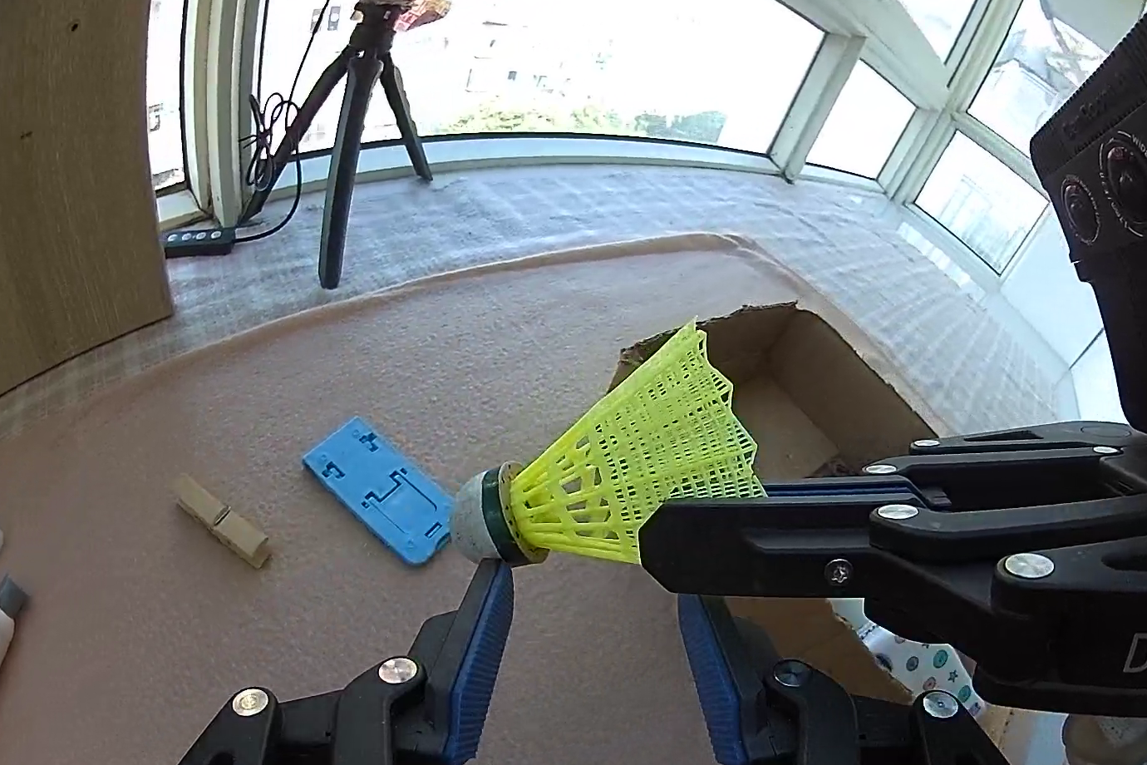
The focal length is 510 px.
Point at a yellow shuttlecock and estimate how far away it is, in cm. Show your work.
Pixel: (664, 436)
Edge pixels: (511, 562), (730, 406)
Apparent size = √((730 - 511)² + (562 - 406)²) = 269 px
Actual size ≈ 6.2 cm
Distance = focal length · actual size / apparent size = 510 · 6.2 / 269 = 11.8 cm
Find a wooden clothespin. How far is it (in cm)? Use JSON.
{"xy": [225, 525], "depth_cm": 16.8}
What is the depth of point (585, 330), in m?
0.329
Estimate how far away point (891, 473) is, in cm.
9.7
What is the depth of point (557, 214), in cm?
43.5
